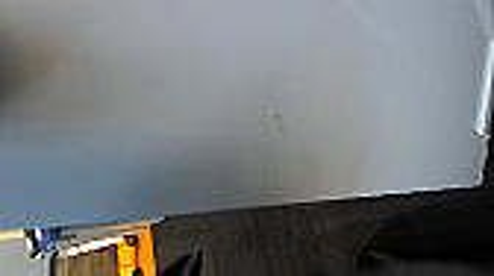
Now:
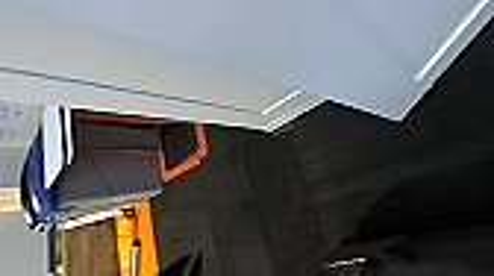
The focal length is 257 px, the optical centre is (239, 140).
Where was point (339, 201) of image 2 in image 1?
[339, 232]
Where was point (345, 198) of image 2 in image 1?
[344, 229]
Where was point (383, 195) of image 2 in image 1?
[382, 227]
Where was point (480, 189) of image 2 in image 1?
[478, 223]
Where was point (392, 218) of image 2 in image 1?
[392, 251]
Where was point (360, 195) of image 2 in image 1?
[359, 226]
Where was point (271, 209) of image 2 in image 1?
[272, 239]
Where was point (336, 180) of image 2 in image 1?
[335, 211]
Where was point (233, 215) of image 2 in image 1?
[234, 245]
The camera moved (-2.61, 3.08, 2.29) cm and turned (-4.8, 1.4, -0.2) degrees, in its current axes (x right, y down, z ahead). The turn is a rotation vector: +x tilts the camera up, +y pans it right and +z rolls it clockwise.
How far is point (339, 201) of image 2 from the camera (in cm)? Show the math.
Match in image 1: (339, 232)
Lens distortion: small
Corrected for the turn = (339, 232) rotated by (4.8, -1.4, 0.2) degrees = (329, 208)
Disparity in x = 329 - 339 = -10 px
Pixels from centre = 329 - 239 = 90 px
Depth = (focal length * move right - pixels from centre * move ahead) / disparity = (257 * (-2.61) - 90 * 2.29) / (-10) = (-670.77 - 206.1) / (-10) = -876.87 / (-10) = 87.7 cm
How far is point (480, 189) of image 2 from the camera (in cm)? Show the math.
Match in image 1: (478, 223)
Lens distortion: small
Corrected for the turn = (478, 223) rotated by (4.8, -1.4, 0.2) degrees = (461, 199)
Disparity in x = 461 - 480 = -19 px
Pixels from centre = 461 - 239 = 222 px
Depth = (focal length * move right - pixels from centre * move ahead) / disparity = (257 * (-2.61) - 222 * 2.29) / (-19) = (-670.77 - 508.38) / (-19) = -1179.15 / (-19) = 62.1 cm
